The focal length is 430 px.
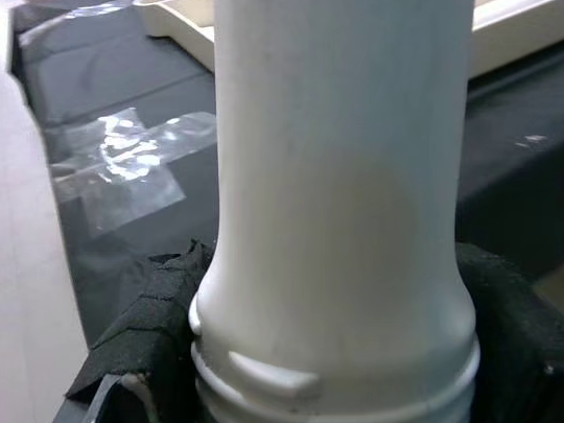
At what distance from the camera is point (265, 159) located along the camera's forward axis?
57 millimetres

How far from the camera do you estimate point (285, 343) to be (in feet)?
0.191

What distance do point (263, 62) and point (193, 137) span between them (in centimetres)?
24.5

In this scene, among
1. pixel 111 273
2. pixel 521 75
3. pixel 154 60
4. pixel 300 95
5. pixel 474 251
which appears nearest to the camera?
pixel 300 95

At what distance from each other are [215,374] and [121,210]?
0.197 m

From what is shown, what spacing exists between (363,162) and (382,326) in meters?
0.022

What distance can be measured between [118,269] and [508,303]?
0.591 feet

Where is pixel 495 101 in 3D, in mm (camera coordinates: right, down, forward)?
(134, -69, 263)

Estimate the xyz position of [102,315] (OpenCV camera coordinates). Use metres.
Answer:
(-0.077, 0.045, 0.185)

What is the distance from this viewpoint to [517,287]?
6.8cm

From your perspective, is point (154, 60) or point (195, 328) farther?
point (154, 60)

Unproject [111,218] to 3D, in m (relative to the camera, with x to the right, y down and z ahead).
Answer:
(-0.094, 0.004, 0.237)

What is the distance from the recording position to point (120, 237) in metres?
0.223

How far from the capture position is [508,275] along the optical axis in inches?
2.79

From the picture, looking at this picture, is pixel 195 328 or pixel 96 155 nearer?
pixel 195 328

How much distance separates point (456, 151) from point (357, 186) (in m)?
0.017

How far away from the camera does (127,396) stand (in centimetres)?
5.7

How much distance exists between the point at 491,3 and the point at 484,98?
0.099m

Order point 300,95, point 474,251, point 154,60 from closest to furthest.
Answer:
point 300,95
point 474,251
point 154,60

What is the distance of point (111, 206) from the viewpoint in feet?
0.807

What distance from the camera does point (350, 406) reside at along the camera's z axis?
2.24 inches

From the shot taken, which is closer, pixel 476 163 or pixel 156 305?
pixel 156 305

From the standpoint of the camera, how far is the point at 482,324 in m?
0.069
